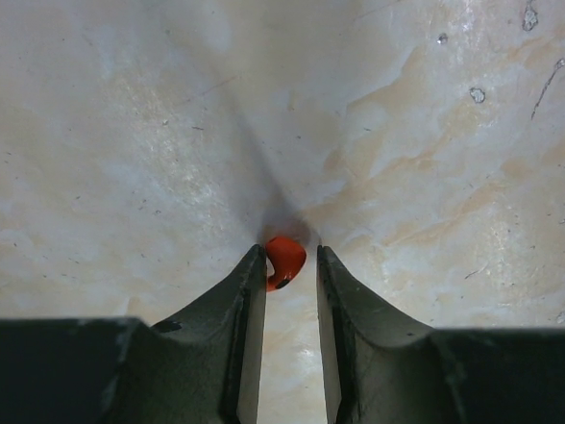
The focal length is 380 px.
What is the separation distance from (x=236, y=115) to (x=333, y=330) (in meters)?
0.072

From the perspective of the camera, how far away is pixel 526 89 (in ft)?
0.383

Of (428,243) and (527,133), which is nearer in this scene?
(527,133)

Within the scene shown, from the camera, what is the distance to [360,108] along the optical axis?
0.120 m

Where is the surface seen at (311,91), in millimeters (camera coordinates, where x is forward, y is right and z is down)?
(117, 9, -38)

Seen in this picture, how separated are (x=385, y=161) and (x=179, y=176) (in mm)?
73

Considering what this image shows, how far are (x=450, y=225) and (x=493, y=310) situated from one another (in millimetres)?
59

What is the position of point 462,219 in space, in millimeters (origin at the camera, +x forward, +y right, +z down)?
(145, 71, 3)

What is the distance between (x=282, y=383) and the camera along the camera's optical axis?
205 millimetres

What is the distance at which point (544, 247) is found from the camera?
0.503 ft

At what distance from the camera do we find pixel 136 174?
5.24 inches

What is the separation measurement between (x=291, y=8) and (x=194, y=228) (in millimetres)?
84

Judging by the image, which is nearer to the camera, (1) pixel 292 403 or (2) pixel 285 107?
(2) pixel 285 107

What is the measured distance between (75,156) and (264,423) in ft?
0.617

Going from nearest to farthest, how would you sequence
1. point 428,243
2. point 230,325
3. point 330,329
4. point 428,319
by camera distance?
point 230,325 → point 330,329 → point 428,243 → point 428,319

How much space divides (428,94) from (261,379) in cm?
16.3

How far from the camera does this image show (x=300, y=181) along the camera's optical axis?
0.135 m

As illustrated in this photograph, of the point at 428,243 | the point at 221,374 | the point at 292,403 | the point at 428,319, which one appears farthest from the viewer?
the point at 292,403

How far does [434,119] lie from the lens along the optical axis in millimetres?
122

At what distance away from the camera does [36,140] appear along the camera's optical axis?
0.126 metres

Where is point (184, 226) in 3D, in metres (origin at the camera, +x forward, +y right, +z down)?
(0.146, -0.038, 0.006)

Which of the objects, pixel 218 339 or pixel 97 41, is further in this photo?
pixel 97 41

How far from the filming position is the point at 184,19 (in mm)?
106
